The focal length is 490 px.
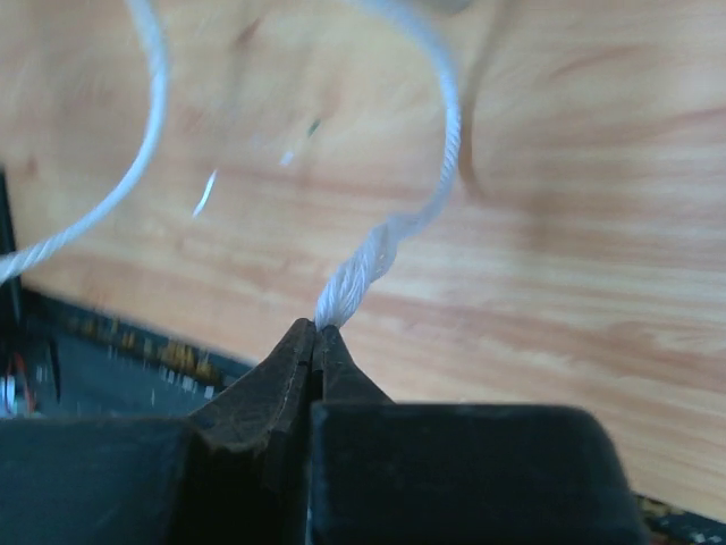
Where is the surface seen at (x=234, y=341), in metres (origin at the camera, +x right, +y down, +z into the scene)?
(-0.089, 0.047, 0.331)

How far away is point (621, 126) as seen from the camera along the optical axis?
196mm

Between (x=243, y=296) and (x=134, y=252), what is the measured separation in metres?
0.111

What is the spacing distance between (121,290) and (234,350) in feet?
0.400

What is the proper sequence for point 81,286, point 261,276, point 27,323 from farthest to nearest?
point 27,323
point 81,286
point 261,276

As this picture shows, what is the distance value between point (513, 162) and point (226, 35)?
178 millimetres

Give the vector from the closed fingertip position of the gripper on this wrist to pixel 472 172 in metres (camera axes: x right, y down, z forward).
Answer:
(0.065, -0.063, 0.079)

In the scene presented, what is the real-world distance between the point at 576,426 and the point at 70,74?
421 mm

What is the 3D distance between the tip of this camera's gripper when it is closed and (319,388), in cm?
5.6

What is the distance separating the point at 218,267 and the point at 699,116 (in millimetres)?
265

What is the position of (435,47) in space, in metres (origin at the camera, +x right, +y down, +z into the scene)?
(0.032, -0.102, 0.221)

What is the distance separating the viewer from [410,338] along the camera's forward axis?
0.265m

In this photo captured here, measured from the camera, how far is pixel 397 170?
0.244 metres

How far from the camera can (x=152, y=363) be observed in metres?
0.396

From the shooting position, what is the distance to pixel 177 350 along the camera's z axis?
1.270 feet

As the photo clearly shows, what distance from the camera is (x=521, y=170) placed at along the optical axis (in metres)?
0.217

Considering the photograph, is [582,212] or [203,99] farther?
[203,99]

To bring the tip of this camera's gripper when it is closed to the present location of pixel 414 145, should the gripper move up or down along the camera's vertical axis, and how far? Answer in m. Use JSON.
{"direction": "up", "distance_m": 0.078}

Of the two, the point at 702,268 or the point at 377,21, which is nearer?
the point at 702,268

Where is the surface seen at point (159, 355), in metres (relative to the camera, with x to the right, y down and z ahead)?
(-0.171, 0.070, 0.399)

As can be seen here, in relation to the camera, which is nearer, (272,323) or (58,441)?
(58,441)

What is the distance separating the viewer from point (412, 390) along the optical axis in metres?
0.272

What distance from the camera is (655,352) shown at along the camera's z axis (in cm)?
21.0

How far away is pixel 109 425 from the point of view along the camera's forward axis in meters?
0.033

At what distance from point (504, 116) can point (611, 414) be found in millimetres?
142

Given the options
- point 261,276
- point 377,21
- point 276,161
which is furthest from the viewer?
point 261,276

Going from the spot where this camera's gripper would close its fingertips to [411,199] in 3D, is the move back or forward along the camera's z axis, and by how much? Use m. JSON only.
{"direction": "forward", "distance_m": 0.096}
